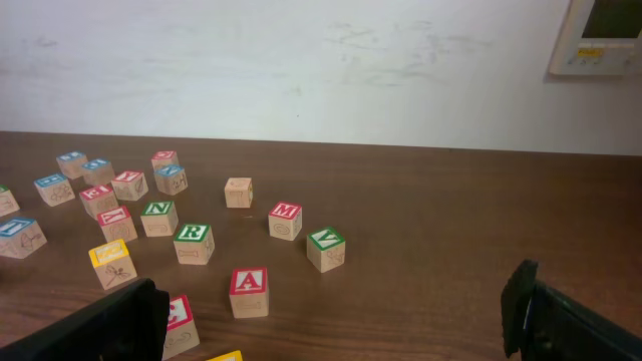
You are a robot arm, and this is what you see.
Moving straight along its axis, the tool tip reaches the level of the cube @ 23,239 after 21 centimeters.
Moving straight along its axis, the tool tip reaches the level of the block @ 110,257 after 18 centimeters.
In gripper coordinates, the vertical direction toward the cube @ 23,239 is down.
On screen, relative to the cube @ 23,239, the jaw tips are lower.
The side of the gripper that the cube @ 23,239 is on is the left.
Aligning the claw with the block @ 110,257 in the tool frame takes 20 centimeters to the left and 12 centimeters down.
